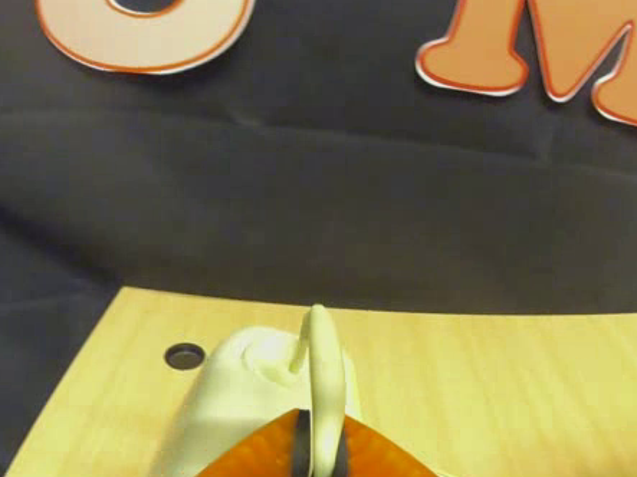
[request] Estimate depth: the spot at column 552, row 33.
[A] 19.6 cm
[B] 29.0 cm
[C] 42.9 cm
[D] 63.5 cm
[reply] [C] 42.9 cm
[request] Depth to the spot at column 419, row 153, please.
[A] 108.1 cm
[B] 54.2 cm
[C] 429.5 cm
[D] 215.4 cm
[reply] [B] 54.2 cm
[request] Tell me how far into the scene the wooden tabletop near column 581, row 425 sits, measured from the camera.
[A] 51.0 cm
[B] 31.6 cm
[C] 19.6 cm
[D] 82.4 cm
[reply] [A] 51.0 cm
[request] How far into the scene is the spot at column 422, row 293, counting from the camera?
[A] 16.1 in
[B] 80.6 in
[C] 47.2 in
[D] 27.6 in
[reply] [D] 27.6 in
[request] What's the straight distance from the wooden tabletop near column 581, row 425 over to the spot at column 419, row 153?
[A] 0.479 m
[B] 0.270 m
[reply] [A] 0.479 m
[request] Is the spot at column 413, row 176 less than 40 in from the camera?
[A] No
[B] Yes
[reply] [B] Yes
